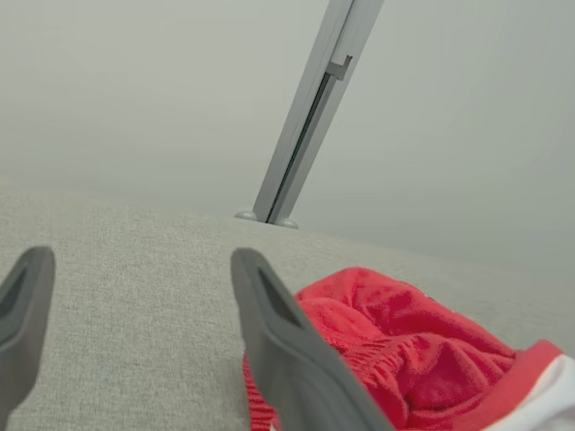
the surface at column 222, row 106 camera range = 695 mm
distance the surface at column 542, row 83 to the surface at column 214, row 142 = 482 mm
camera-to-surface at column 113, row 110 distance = 654 mm
